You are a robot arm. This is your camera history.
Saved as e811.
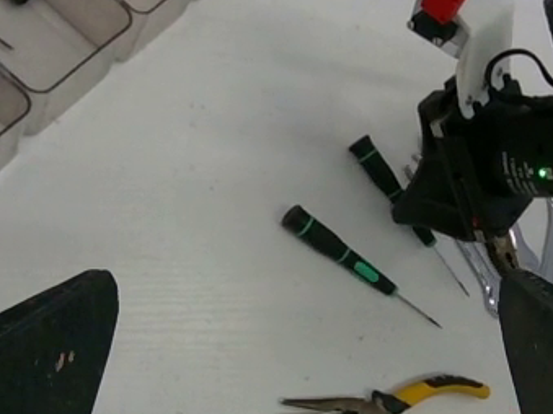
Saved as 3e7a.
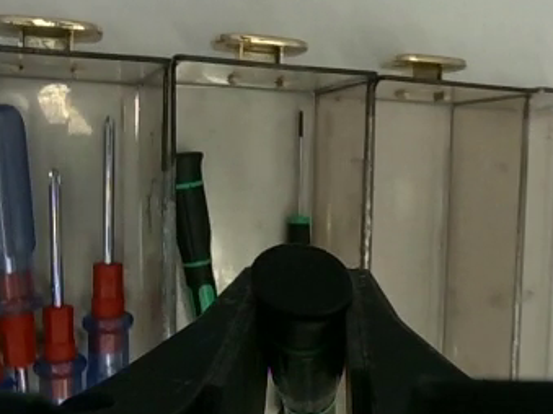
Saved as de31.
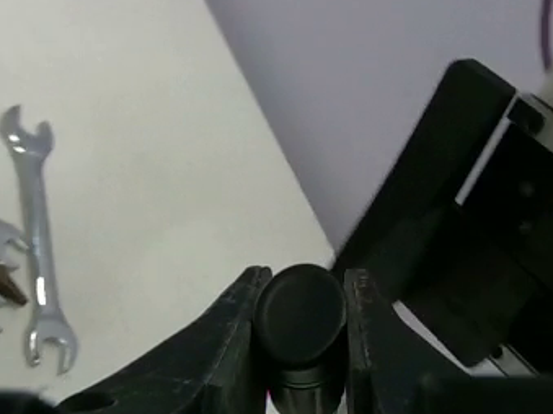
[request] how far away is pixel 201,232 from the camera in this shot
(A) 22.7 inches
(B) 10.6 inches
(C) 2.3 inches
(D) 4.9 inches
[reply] (A) 22.7 inches
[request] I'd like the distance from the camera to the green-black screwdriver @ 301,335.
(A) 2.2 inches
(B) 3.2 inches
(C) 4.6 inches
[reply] (C) 4.6 inches
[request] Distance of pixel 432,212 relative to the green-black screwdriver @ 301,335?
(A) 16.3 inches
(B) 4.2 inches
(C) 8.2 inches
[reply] (B) 4.2 inches
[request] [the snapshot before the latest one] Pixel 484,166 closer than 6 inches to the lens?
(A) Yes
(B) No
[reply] (B) No
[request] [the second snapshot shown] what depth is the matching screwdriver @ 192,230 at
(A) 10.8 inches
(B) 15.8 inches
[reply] (A) 10.8 inches
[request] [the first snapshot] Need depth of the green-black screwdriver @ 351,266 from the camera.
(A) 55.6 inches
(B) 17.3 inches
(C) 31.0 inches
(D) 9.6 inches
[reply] (B) 17.3 inches
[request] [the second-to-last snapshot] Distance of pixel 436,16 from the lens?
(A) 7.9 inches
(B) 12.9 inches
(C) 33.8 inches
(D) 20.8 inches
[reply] (B) 12.9 inches
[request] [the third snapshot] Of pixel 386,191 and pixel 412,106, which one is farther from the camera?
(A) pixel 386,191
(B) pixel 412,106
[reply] (B) pixel 412,106
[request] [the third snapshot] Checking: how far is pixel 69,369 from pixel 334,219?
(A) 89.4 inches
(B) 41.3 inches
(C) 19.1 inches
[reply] (C) 19.1 inches
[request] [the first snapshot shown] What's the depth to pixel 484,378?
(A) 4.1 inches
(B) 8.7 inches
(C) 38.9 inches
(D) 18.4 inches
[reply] (D) 18.4 inches
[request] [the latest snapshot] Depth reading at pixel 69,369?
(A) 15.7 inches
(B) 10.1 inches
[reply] (A) 15.7 inches
